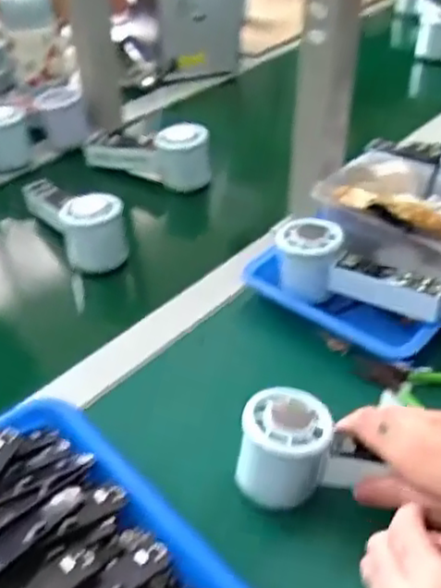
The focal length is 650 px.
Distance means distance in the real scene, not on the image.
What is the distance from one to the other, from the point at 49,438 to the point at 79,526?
3.05 inches

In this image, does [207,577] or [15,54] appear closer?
[207,577]

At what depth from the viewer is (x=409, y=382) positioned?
523 millimetres

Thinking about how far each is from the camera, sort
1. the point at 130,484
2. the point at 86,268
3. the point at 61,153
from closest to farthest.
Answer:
1. the point at 130,484
2. the point at 86,268
3. the point at 61,153

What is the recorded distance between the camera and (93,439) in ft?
1.486

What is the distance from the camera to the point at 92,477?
432mm

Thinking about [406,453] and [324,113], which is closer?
[406,453]

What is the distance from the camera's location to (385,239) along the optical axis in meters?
0.614

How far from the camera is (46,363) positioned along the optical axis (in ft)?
3.952

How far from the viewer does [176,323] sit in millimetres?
587

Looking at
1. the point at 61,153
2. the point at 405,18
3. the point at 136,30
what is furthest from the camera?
the point at 405,18

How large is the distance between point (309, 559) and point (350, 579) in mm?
29

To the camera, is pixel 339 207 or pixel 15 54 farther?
pixel 15 54

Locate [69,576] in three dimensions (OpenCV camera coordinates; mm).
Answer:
(-89, 167, 378)

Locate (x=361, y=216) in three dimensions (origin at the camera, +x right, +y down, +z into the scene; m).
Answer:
(0.129, -0.070, 0.602)

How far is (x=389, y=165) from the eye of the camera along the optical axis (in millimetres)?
665

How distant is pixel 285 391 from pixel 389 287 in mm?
165

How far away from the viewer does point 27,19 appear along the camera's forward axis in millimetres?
866

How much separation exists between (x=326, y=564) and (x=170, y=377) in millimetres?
201

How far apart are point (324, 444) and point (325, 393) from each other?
13.4 cm

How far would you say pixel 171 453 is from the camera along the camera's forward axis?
53.4 cm

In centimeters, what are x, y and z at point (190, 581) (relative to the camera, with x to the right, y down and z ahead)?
(-1.8, 17.3, 38.4)
